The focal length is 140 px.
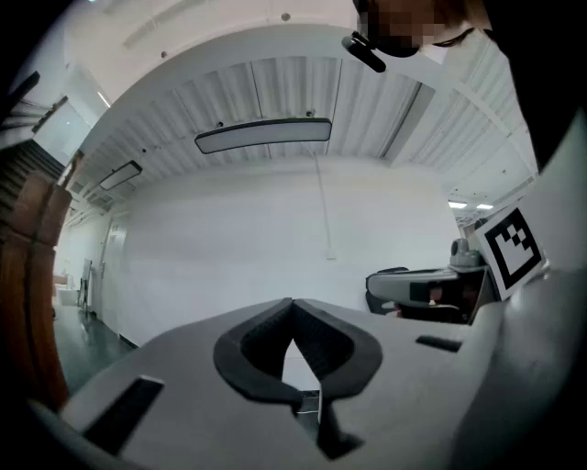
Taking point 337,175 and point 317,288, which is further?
point 337,175

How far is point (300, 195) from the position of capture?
1546mm

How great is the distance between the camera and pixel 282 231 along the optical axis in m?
1.384

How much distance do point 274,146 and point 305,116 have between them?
55.0cm

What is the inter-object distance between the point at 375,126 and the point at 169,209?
2.945 meters

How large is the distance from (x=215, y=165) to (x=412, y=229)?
2.790 metres

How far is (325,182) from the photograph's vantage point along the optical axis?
1606 millimetres

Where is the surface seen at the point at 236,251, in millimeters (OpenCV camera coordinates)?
(-562, 181, 1321)

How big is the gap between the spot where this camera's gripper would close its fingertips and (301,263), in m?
1.174

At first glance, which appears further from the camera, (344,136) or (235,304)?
(344,136)

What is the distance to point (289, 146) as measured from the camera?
163.0 cm

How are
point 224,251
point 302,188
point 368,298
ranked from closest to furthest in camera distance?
point 368,298, point 224,251, point 302,188

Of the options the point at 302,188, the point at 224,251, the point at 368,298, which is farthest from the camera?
the point at 302,188

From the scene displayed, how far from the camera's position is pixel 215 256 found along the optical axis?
4.284 ft

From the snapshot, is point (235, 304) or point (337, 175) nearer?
point (235, 304)

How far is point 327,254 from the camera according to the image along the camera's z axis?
4.206ft

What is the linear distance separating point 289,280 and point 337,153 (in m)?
1.778

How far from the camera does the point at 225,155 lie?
5.422 feet

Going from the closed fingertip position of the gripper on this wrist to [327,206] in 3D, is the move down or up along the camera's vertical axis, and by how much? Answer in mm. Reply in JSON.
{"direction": "up", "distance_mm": 351}

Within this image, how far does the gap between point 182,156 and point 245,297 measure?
80.62 inches

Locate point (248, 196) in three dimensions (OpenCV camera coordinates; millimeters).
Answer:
(-523, -428, 1564)

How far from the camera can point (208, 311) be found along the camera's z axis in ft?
3.612

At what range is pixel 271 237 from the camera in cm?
136.5

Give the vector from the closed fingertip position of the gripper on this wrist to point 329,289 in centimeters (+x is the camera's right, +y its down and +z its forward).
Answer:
(32.6, 45.3, 105.1)

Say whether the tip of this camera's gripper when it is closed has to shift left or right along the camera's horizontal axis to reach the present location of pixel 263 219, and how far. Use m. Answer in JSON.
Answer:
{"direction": "left", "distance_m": 0.312}

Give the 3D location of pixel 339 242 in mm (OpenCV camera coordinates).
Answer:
(468, 97, 1320)

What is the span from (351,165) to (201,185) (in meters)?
2.114
